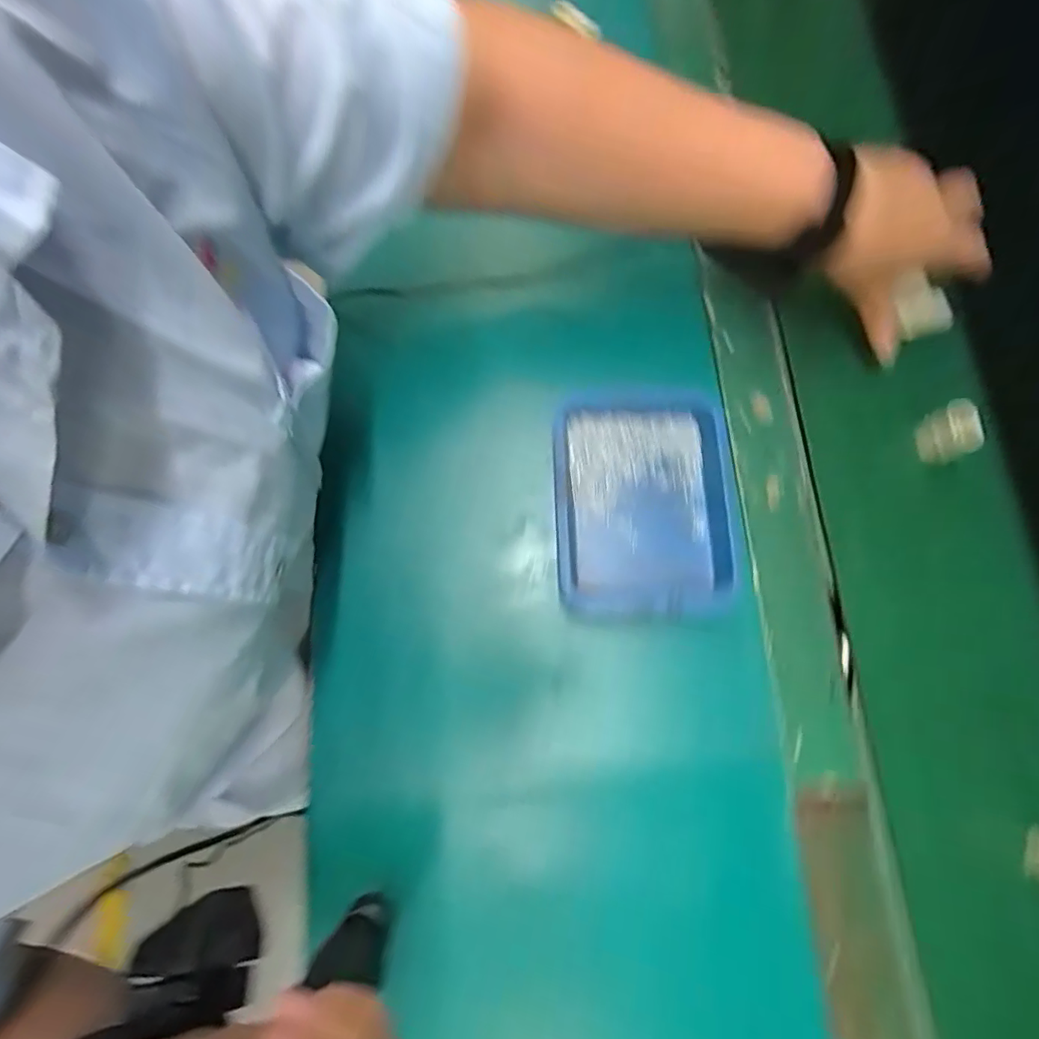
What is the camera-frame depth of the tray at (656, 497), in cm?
38.3
